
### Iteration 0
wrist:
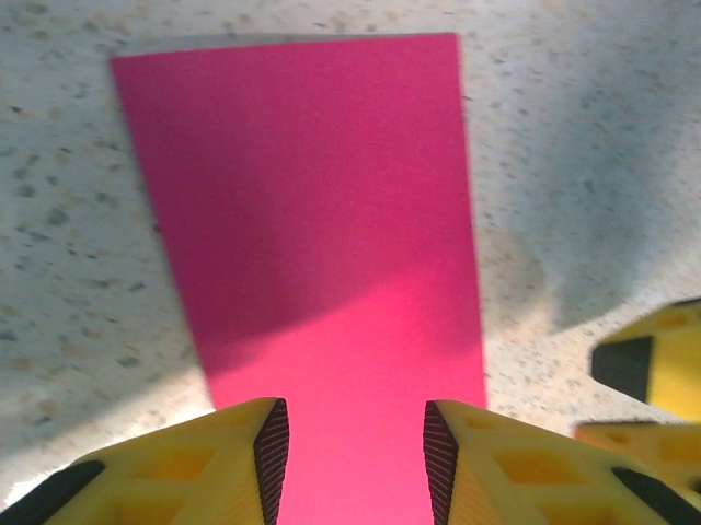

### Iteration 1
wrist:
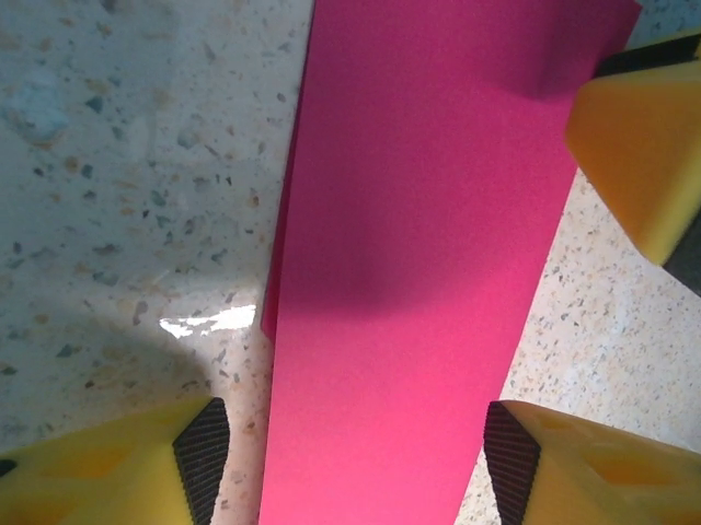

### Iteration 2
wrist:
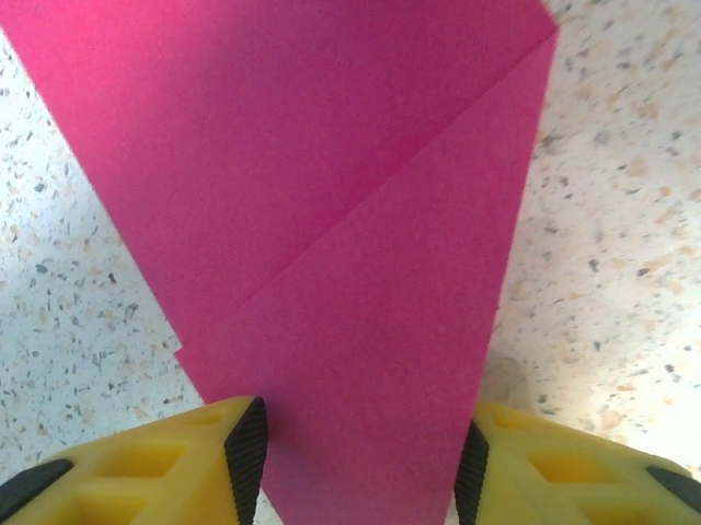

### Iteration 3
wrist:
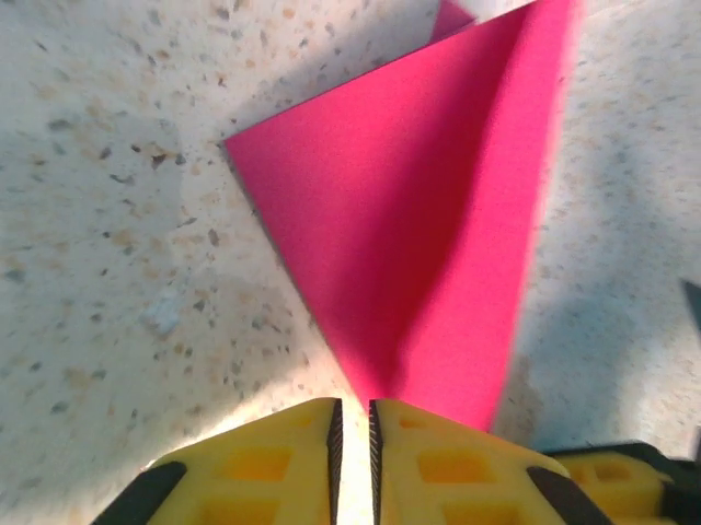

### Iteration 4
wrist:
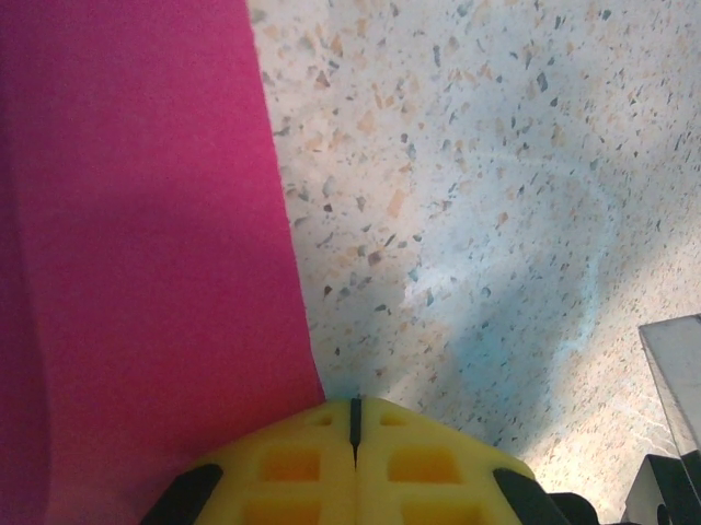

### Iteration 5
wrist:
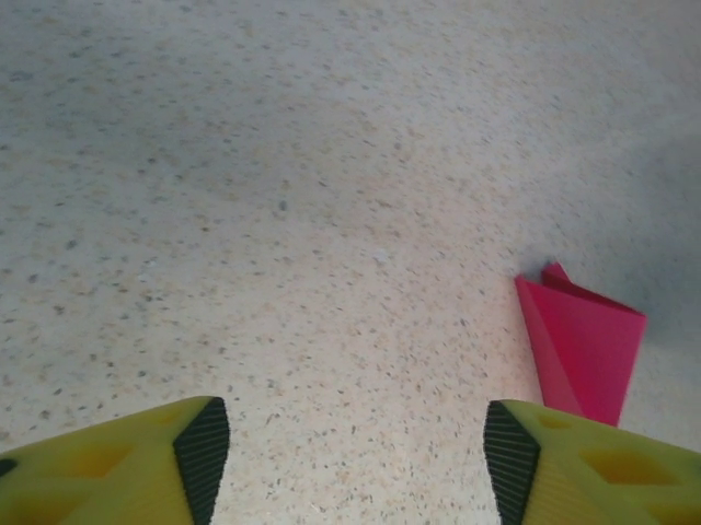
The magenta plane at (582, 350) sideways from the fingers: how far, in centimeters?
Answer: right 14.1
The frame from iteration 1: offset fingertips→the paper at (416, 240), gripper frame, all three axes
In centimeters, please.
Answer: right 1.5 / up 2.8 / forward 3.2
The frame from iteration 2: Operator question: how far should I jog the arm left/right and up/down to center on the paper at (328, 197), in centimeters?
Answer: left 0.6 / up 4.5
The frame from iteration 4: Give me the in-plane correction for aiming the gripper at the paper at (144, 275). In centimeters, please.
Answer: left 3.0 / up 4.4
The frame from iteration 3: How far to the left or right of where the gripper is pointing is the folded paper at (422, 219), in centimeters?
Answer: right 1.6
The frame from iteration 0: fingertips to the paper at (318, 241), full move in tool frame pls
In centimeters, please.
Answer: left 1.0 / up 2.5 / forward 3.8
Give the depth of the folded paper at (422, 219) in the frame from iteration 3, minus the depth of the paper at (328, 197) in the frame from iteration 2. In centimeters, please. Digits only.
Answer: 2.3
